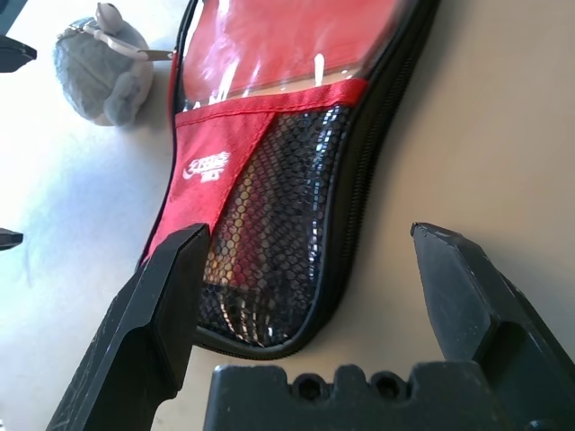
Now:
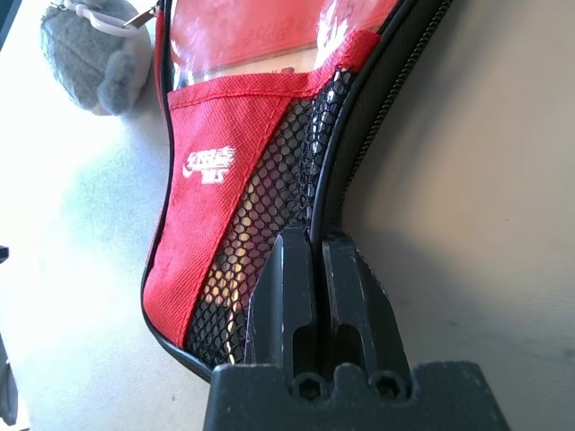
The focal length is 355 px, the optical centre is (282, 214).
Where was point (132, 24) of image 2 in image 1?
[144, 52]
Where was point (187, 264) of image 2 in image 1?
hidden
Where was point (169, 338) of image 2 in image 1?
hidden
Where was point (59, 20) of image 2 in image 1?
[76, 40]
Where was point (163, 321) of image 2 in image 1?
hidden
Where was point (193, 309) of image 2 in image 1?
hidden
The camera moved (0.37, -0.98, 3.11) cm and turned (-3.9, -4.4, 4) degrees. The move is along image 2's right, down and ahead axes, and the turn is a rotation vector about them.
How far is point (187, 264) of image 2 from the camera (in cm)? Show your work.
In image 1: hidden, so can't triangulate
Depth by eye ≈ 14.8 cm
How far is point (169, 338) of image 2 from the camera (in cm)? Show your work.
In image 1: hidden, so can't triangulate
Depth by eye ≈ 14.6 cm
